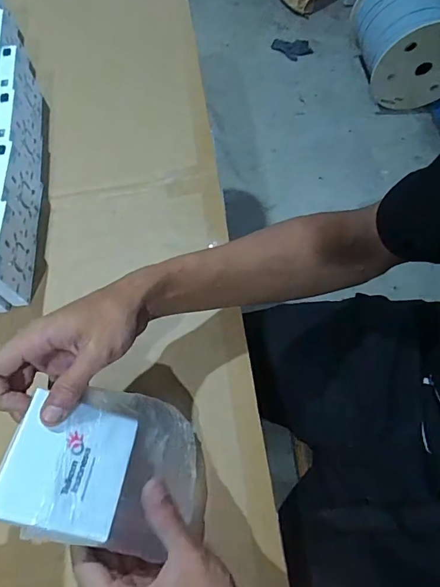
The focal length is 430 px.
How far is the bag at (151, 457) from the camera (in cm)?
34.1
